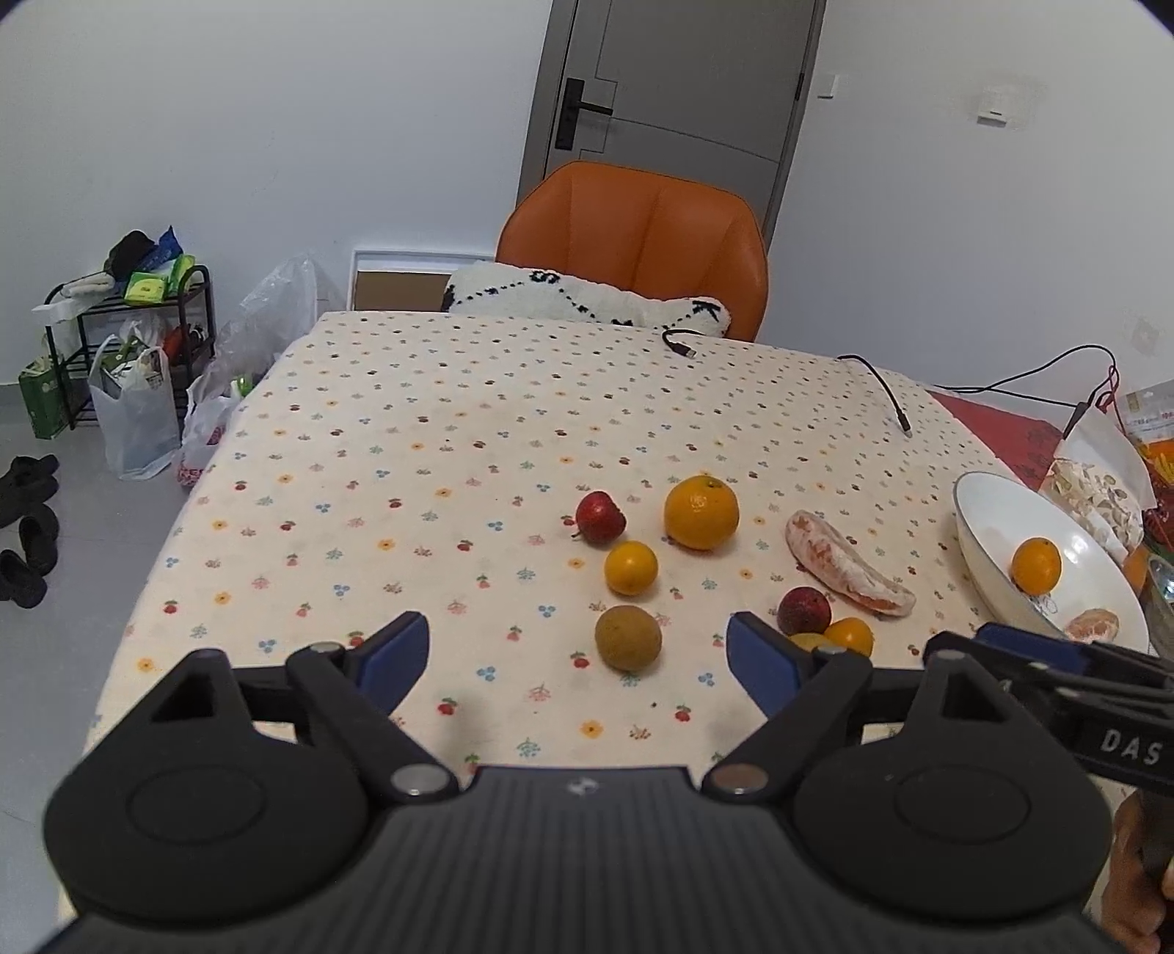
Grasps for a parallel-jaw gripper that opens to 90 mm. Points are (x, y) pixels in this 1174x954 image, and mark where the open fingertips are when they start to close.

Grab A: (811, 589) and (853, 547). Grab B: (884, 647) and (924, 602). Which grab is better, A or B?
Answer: A

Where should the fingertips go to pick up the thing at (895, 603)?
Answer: [[784, 517], [878, 625]]

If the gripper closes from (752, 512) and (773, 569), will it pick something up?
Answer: No

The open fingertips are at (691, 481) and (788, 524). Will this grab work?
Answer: No

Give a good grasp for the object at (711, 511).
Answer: [[648, 518], [742, 538]]

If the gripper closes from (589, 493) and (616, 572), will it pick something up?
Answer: No

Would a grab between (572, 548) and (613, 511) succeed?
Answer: Yes

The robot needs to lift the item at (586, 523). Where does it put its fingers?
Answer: [[553, 527], [639, 528]]

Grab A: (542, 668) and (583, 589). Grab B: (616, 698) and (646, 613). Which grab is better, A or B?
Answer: B

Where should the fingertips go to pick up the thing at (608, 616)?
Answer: [[568, 616], [682, 685]]

